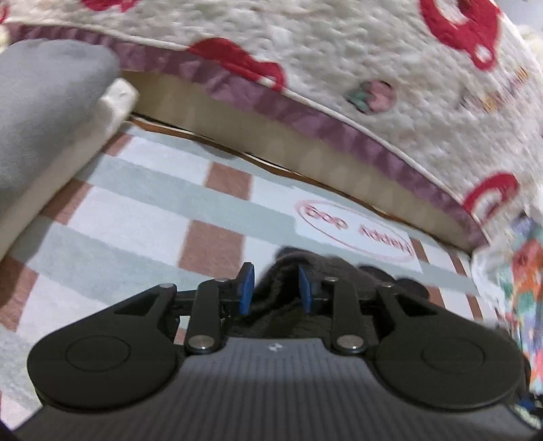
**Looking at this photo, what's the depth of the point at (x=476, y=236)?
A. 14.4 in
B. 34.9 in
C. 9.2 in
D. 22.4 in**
D. 22.4 in

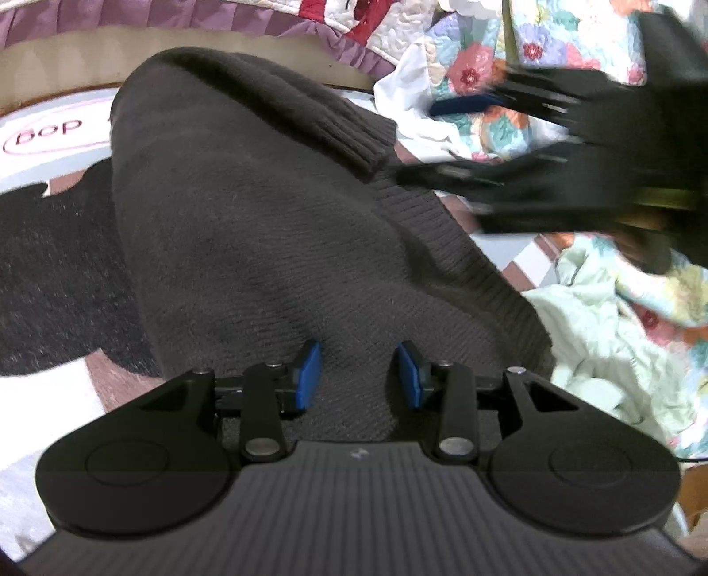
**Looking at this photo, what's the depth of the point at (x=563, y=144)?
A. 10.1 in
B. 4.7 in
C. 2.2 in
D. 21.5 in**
B. 4.7 in

